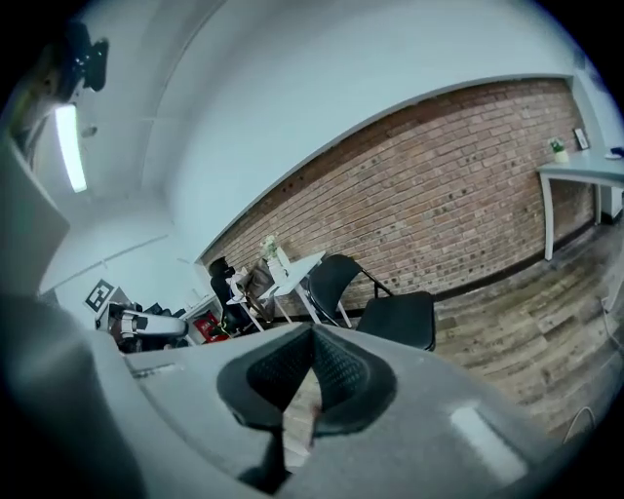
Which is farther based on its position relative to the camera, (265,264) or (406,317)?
(265,264)

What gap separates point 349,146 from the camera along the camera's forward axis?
2.902ft

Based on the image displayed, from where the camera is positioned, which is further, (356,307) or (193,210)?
(193,210)

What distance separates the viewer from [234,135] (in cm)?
103.9

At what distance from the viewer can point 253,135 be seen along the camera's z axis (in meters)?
0.976

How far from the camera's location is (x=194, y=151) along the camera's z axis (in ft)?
4.275

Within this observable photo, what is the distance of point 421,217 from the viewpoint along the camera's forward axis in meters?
0.865

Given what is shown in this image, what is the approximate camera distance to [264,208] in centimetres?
135.4

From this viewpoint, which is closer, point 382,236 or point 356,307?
point 382,236

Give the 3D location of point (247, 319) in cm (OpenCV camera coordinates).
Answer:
(-78.6, 80.3, 157.3)

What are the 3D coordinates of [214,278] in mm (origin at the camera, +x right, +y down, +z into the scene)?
(-1031, 284, 1369)

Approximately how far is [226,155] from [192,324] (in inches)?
95.71

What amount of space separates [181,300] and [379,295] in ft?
9.384

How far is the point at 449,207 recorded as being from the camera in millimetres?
757

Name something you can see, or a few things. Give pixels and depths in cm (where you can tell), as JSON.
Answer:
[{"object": "chair", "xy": [390, 311], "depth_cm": 72.1}, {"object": "wall", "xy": [459, 185]}, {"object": "white table", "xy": [292, 272]}]

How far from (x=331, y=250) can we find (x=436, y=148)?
3.507 feet

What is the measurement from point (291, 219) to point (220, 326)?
1.466 m

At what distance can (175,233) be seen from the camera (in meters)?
2.190
